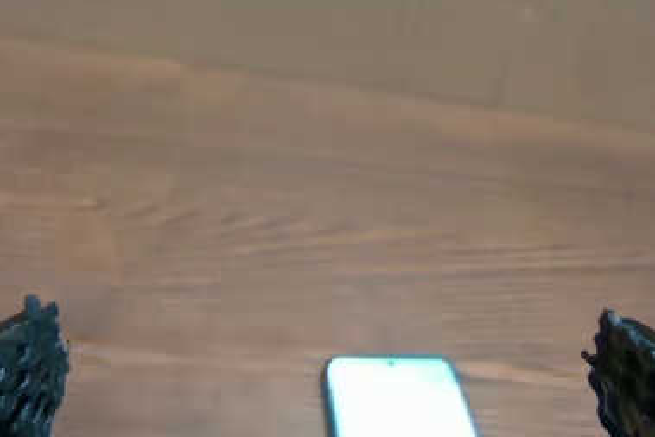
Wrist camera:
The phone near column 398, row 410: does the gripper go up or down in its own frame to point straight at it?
down
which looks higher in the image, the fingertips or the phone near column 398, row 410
the fingertips
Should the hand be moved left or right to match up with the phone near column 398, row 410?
right
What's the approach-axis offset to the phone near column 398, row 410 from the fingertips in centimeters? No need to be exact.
13
